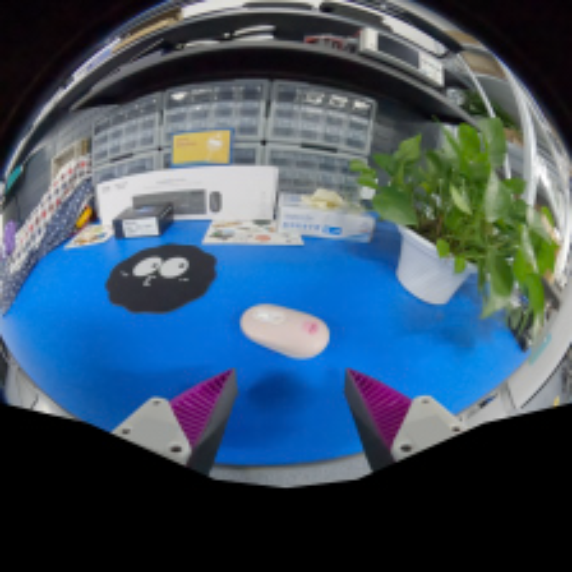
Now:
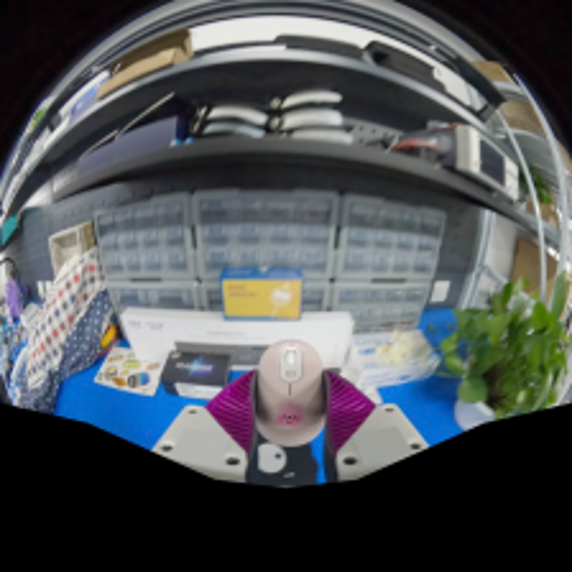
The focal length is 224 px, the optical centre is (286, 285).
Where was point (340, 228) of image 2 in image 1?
[270, 102]
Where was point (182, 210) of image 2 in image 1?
[156, 102]
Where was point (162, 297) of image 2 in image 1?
[131, 168]
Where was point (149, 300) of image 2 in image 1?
[121, 172]
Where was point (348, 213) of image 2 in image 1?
[276, 91]
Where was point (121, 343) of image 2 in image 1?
[93, 223]
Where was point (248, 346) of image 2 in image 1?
[187, 190]
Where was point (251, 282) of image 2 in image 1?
[193, 134]
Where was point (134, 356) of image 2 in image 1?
[100, 226]
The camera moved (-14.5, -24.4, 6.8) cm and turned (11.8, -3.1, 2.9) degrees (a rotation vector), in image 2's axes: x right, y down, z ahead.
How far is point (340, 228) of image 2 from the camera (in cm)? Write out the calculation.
Match in image 1: (270, 102)
Lens distortion: too large to triangulate
Depth ≈ 43.1 cm
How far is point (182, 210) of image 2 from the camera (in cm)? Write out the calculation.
Match in image 1: (156, 102)
Lens distortion: too large to triangulate
Depth ≈ 39.4 cm
